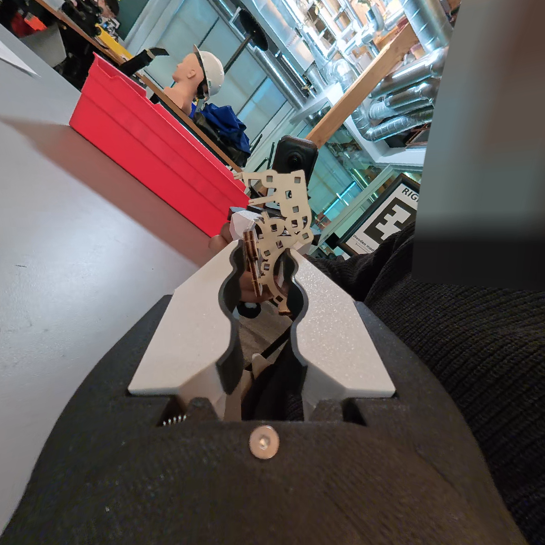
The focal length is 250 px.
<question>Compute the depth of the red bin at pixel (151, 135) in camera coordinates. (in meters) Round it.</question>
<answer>0.37 m.</answer>
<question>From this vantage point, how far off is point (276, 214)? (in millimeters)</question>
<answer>208 mm.</answer>
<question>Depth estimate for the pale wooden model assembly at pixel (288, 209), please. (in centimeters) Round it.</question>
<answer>14 cm.</answer>
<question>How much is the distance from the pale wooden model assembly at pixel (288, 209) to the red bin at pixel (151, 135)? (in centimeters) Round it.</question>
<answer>34 cm.</answer>
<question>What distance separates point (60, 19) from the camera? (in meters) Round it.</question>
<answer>1.99 m.</answer>
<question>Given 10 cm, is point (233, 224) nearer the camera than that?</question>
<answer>No.</answer>
